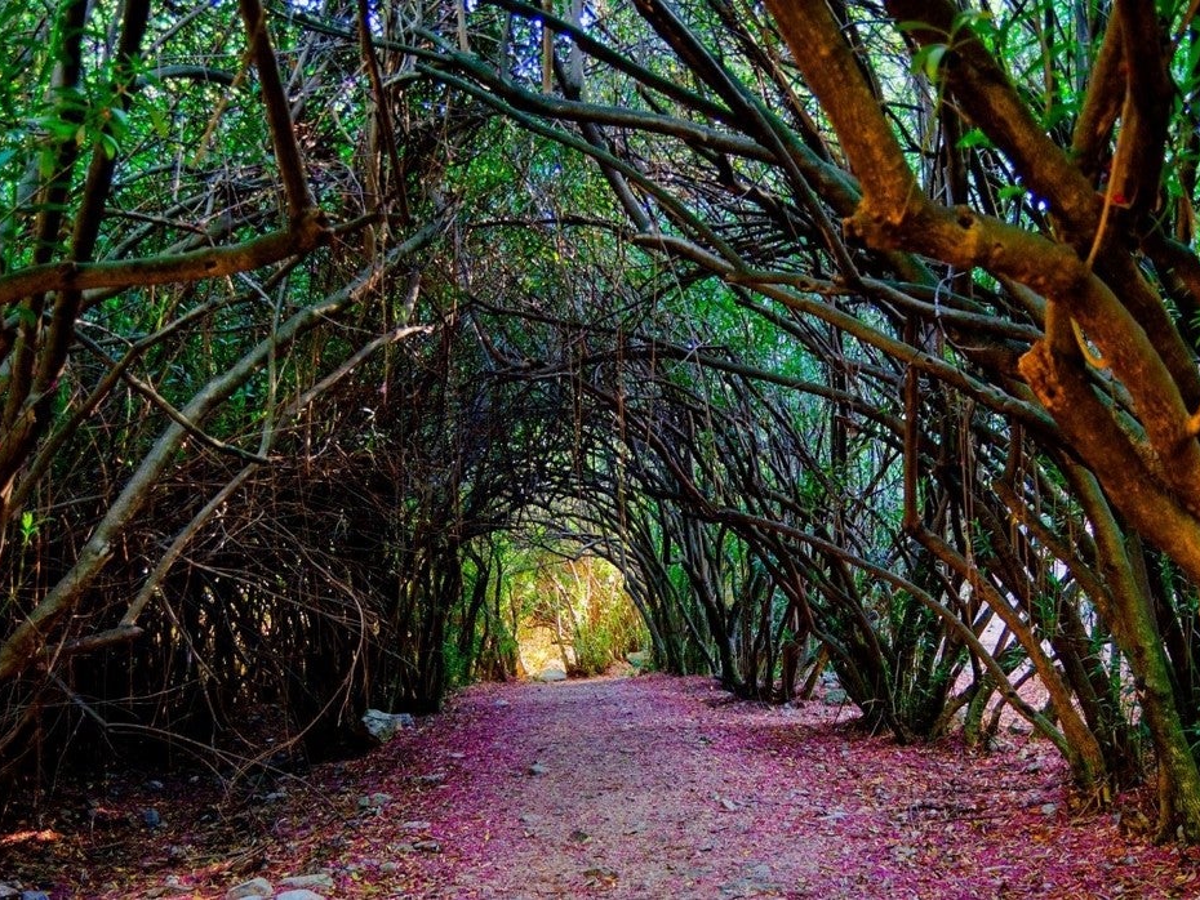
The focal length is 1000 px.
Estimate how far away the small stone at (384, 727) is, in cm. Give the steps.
Opposite edges: (361, 718), (412, 725)
True span ≈ 36.0 cm
Span in pixels = √((412 − 361)² + (725 − 718)²) = 51 px
Depth = focal length × true span / span in pixels = 1000 × 36.0 / 51 = 705.9 cm
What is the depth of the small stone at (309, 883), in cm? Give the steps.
Opposite edges: (279, 881), (334, 885)
True span ≈ 20.0 cm
Span in pixels = √((334 − 279)² + (885 − 881)²) = 55 px
Depth = focal length × true span / span in pixels = 1000 × 20.0 / 55 = 363.6 cm
